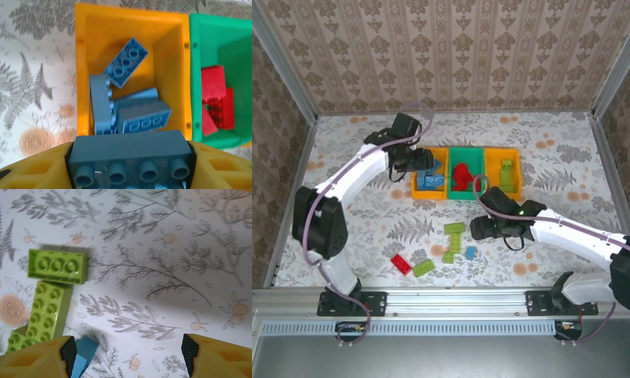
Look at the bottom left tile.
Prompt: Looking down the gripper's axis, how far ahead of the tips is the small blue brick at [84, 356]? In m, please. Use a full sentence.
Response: Only counting the approach direction, the small blue brick at [84, 356] is forward of the fingertip plane by 0.031 m.

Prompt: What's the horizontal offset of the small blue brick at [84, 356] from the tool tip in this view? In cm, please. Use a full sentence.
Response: The side offset from the fingertips to the small blue brick at [84, 356] works out to 4.1 cm to the left.

